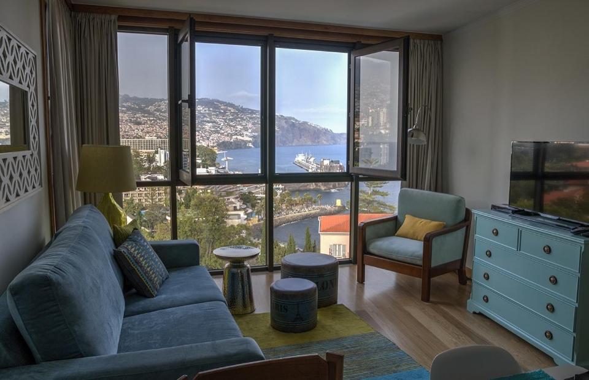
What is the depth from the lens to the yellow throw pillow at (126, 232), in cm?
321.7
